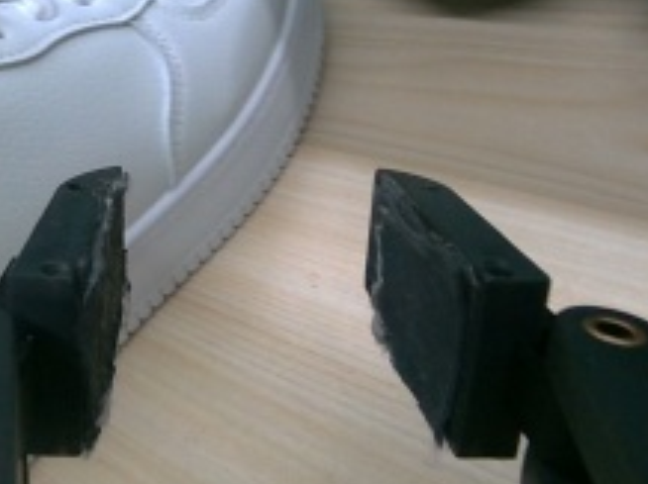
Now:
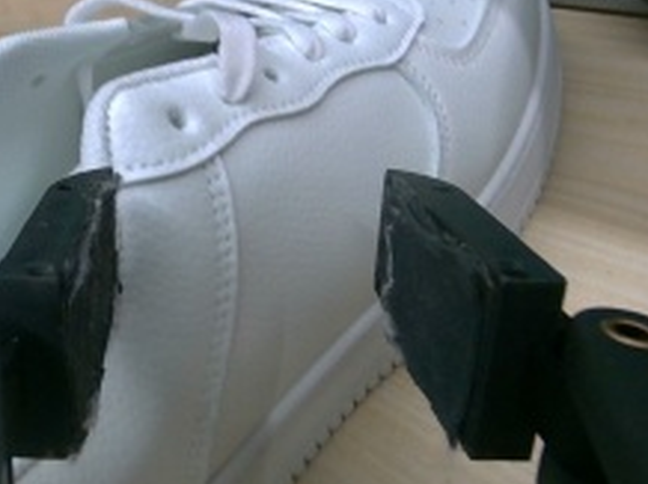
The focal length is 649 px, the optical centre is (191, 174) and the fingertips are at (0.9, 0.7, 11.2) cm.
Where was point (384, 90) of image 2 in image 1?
[117, 44]
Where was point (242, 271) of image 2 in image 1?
out of view
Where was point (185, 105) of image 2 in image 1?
out of view
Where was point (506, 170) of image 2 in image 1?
[250, 112]
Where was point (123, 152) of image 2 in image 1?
out of view
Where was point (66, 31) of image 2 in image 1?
out of view
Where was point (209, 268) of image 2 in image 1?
out of view
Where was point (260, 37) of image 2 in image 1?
out of view
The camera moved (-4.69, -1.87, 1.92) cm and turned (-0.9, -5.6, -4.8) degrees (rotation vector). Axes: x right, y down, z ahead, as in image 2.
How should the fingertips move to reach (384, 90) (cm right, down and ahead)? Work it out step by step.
Same point in image 1: (117, 44)
Lens distortion: small
Without the rotation = (117, 44) rotated by (0.9, 5.6, 4.8) degrees = (192, 31)
Shift in x = 192 - 384 = -192 px
Pixels from centre = 192 - 191 = 1 px
Depth = (focal length * move right - pixels from centre * move ahead) / shift = (649 * (-4.69) - 1 * 1.92) / (-192) = (-3043.81 - 1.92) / (-192) = -3045.73 / (-192) = 15.9 cm
Right of the camera = (x - centre x) * depth / focal length = (384 - 191) * 15.9 / 649 = 4.7 cm
Down from the camera = (y - centre y) * depth / focal length = (90 - 174) * 15.9 / 649 = -2.1 cm
Offset = (right, down, depth) - fingertips = (4.7, -2.1, 15.9) - (0.9, 0.7, 11.2) = (3.8, -2.8, 4.7) cm
Between the fingers? no
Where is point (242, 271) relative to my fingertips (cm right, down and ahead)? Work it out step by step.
Same point in image 1: out of view, so can't triangulate
Depth ~ 12.3 cm
Right of the camera = (x - centre x) * depth / focal length = (242 - 191) * 12.3 / 649 = 1.0 cm
Down from the camera = (y - centre y) * depth / focal length = (271 - 174) * 12.3 / 649 = 1.8 cm
Offset = (right, down, depth) - fingertips = (1.0, 1.8, 12.3) - (0.9, 0.7, 11.2) = (0.1, 1.1, 1.1) cm
Between the fingers? maybe
